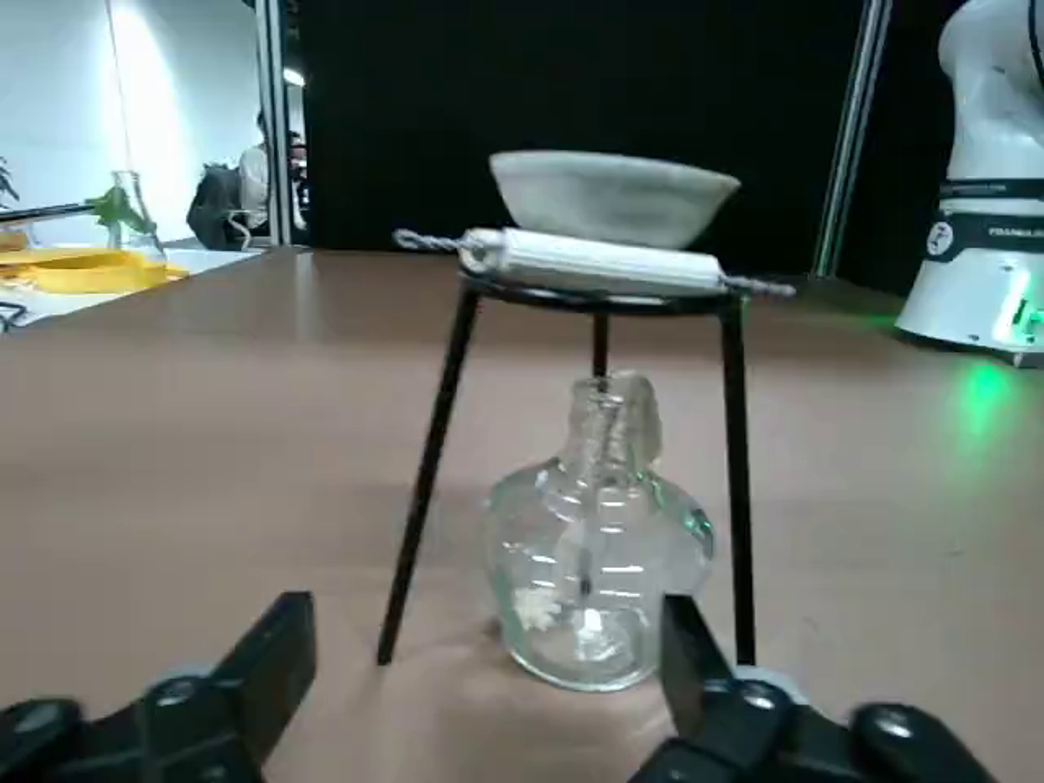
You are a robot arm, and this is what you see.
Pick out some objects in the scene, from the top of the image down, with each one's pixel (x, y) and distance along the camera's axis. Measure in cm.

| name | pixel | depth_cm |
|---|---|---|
| white ceramic bowl | [581, 194] | 14.6 |
| clear glass vase | [123, 209] | 101.4 |
| white ceramic tube | [508, 252] | 14.5 |
| yellow plastic object | [61, 269] | 78.3 |
| black metal tripod stand | [728, 307] | 15.3 |
| clear glass bottle | [584, 545] | 18.0 |

